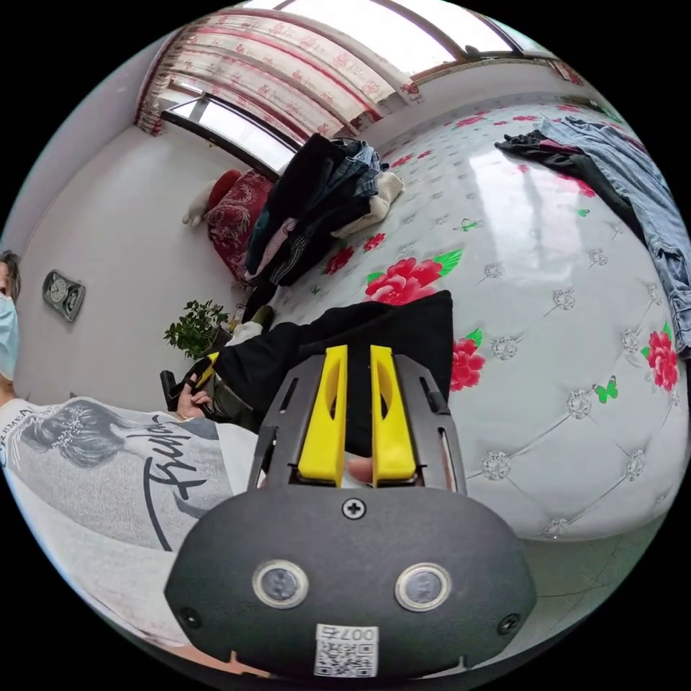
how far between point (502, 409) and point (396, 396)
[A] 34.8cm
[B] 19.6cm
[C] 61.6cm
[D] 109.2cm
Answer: [B]
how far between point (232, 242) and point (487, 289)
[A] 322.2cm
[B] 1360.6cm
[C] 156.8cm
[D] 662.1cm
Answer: [C]
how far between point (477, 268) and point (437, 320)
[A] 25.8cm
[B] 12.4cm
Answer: [B]
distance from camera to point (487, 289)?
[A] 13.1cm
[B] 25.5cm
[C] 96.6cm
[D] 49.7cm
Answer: [B]
